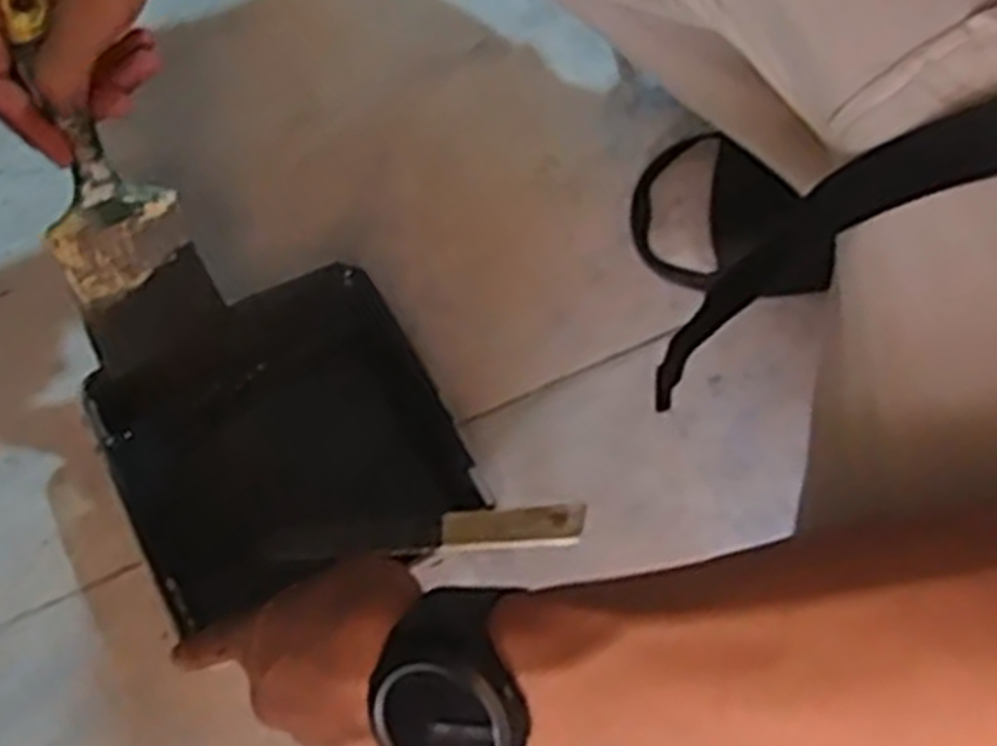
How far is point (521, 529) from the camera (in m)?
0.525
